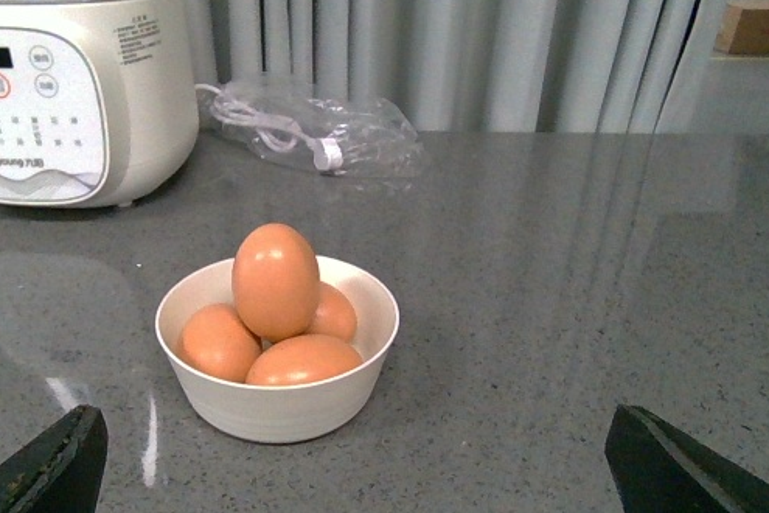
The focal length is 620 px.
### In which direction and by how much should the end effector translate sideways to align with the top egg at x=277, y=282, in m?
Roughly 0.016 m left for the top egg at x=277, y=282.

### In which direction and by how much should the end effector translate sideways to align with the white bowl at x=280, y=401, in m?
Roughly 0.014 m left for the white bowl at x=280, y=401.

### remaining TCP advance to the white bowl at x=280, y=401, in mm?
It's 126 mm.

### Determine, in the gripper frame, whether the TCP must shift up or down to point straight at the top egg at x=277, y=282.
In the end effector's frame, pointing straight at the top egg at x=277, y=282 requires the gripper to move down.

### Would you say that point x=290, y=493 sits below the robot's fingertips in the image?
Yes.

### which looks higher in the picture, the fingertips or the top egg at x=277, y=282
In the picture, the top egg at x=277, y=282 appears higher than the fingertips.

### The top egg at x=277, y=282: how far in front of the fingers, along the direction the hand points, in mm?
Estimated 171 mm.

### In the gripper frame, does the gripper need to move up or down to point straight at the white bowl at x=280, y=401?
For pointing at the white bowl at x=280, y=401, the required vertical shift in gripper coordinates is down.

